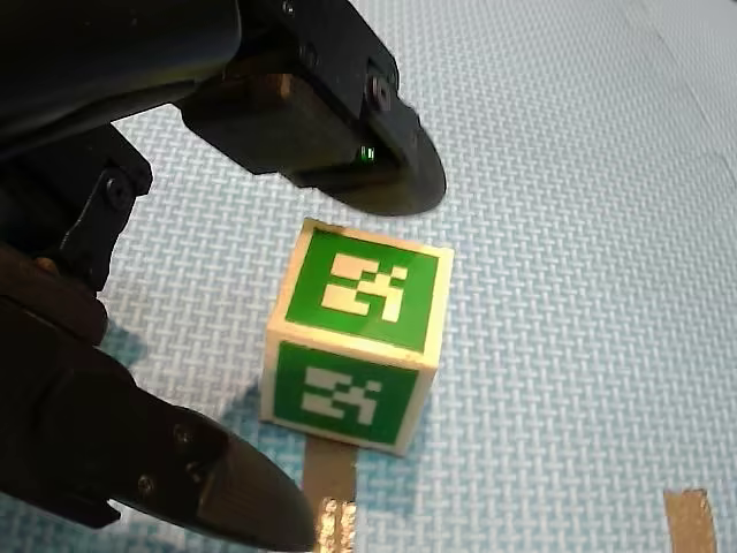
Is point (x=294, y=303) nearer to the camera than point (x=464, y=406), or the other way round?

point (x=294, y=303)

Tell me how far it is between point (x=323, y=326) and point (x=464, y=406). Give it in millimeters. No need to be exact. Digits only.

51

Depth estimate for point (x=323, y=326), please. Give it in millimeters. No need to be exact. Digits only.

143

